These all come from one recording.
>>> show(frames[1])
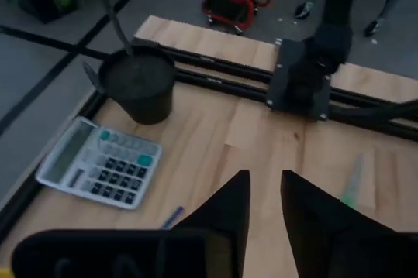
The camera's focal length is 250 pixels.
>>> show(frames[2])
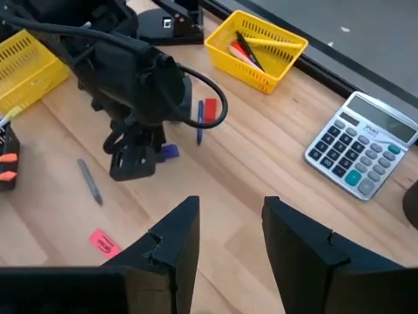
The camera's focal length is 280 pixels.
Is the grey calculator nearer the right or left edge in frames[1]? left
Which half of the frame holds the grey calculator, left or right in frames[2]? right
